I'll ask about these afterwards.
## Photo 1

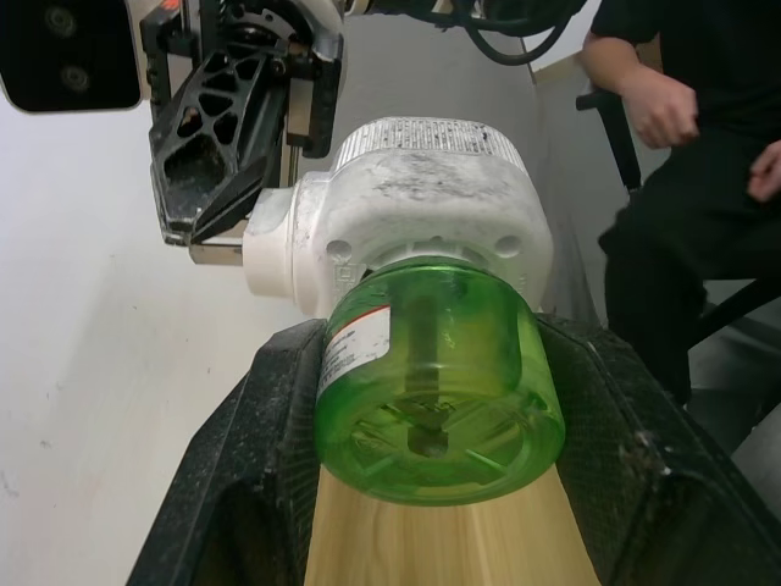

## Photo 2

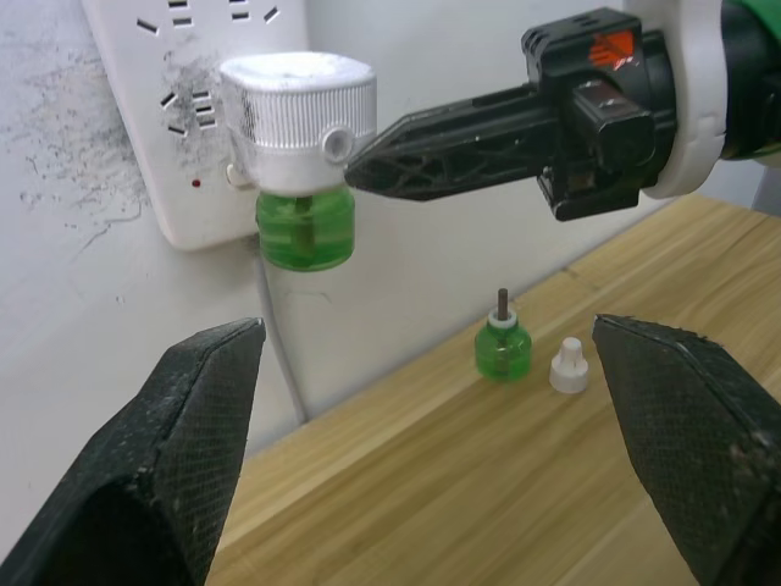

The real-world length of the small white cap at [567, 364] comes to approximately 0.042m.
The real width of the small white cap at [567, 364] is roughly 0.026m.
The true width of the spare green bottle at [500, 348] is 0.040m.
